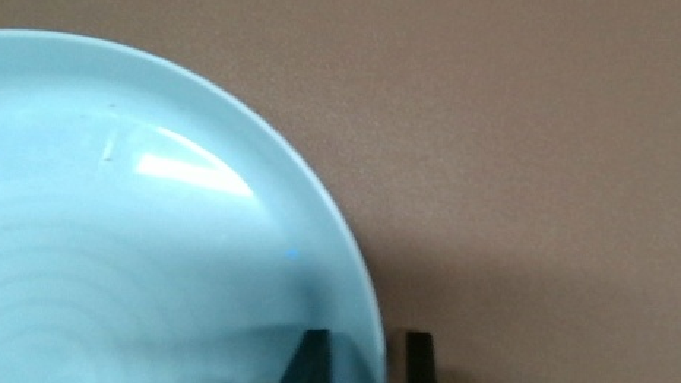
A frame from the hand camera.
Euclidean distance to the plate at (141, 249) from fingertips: 0.07 metres
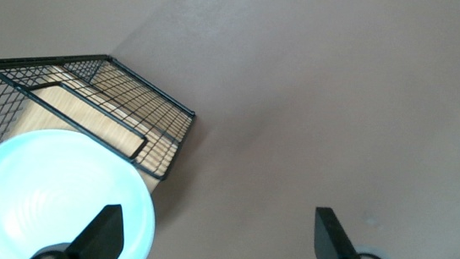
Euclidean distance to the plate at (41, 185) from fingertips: 0.27 metres
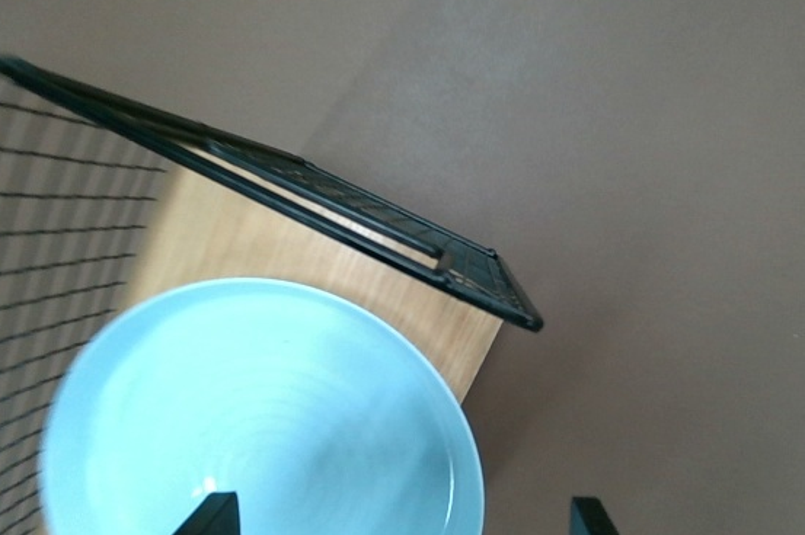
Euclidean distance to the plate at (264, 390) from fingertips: 0.11 metres
